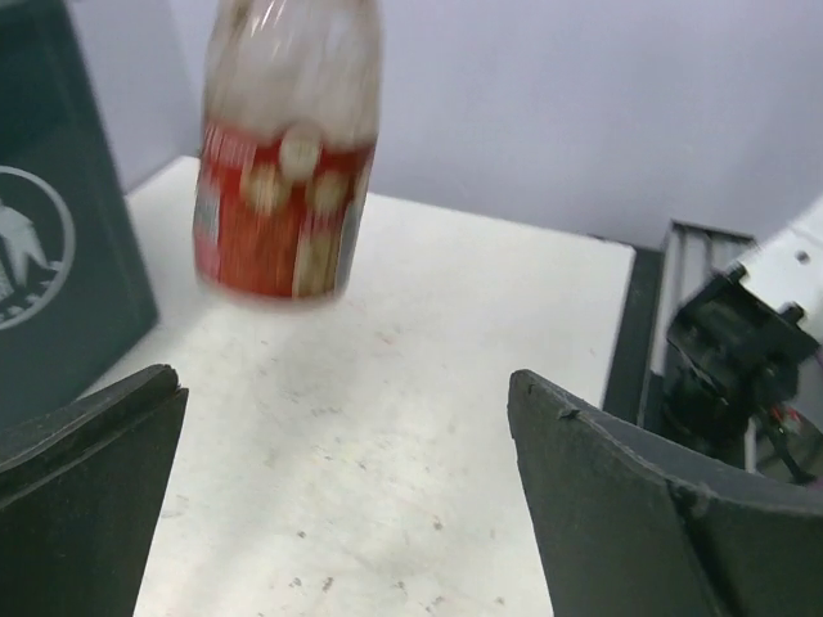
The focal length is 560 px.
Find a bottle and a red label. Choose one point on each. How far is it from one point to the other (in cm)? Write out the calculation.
Bottle: pixel (293, 67), depth ~ 15.6 cm
Red label: pixel (282, 187), depth ~ 16.6 cm
Offset in the image plane ~ 3.2 cm
Depth offset = 16.6 - 15.6 = 1.0 cm
Total distance = sqrt(offset in the image plane**2 + depth offset**2) = sqrt(3.2**2 + 1.0**2) = 3.4 cm
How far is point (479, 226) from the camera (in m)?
0.72
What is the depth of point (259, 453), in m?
0.50
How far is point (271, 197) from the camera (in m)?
0.17
